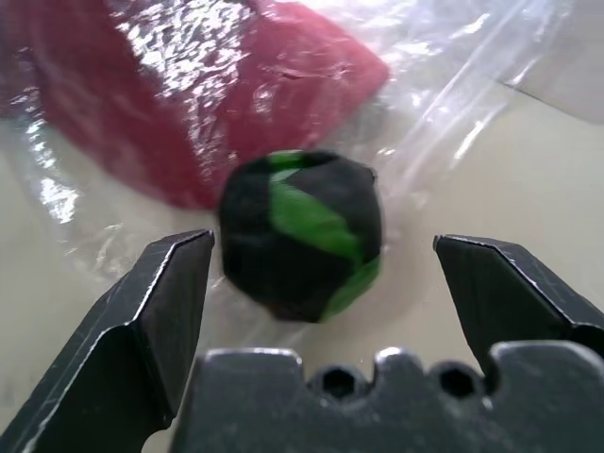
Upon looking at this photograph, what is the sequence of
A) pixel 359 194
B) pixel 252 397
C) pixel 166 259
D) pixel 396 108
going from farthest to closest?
pixel 396 108
pixel 359 194
pixel 166 259
pixel 252 397

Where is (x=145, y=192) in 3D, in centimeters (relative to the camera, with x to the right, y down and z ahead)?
(-6.2, -1.4, 15.3)

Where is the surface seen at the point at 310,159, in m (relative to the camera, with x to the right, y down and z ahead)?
(0.004, -0.019, 0.105)

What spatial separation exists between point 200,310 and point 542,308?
7.1 cm

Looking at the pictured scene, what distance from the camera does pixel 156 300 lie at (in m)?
0.06

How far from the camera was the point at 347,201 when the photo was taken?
0.325 ft

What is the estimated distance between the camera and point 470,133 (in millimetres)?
168

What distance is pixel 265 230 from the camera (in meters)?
0.09

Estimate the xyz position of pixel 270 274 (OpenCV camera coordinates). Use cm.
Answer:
(-0.6, 1.2, 9.2)

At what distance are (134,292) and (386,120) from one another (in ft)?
0.45

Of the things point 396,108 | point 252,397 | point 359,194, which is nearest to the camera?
point 252,397

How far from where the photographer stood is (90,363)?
0.05 m

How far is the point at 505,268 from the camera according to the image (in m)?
0.07

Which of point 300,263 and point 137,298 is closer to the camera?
point 137,298

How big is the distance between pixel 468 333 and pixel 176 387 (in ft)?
0.22

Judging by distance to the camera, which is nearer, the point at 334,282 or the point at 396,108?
the point at 334,282

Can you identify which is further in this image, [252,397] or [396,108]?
[396,108]

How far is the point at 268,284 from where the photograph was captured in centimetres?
9.3

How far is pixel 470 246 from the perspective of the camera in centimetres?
8.6

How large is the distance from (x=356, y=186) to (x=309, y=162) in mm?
15

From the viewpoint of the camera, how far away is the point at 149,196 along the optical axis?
153 millimetres
